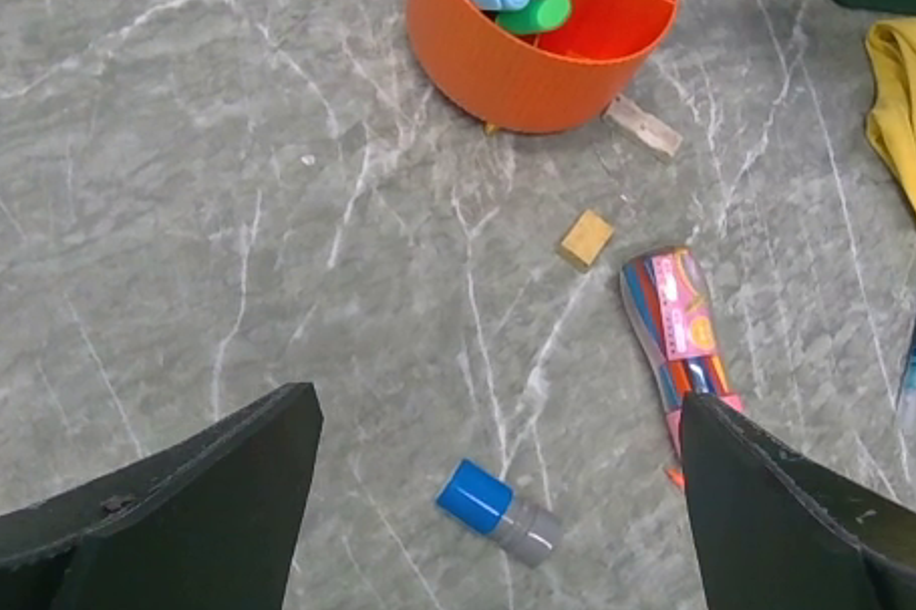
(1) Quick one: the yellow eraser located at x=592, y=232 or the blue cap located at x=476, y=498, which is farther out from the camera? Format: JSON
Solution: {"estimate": "yellow eraser"}
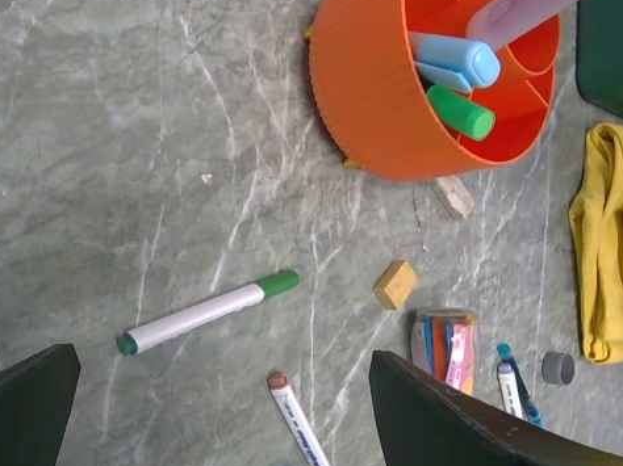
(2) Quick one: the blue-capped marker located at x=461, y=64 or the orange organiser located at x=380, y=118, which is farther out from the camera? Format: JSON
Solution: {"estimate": "orange organiser"}
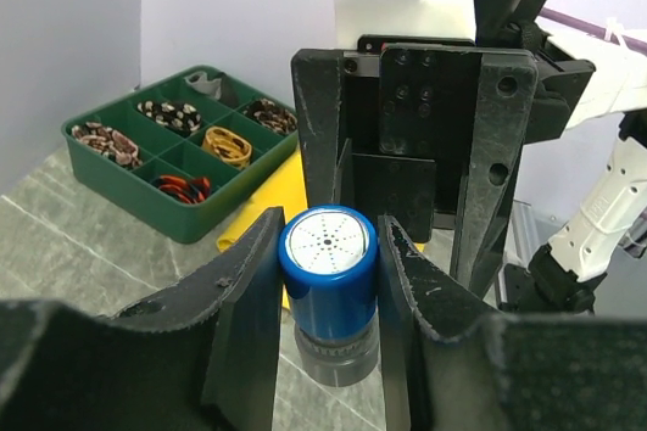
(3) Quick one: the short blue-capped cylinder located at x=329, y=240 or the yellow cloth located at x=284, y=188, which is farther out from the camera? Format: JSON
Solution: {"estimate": "yellow cloth"}
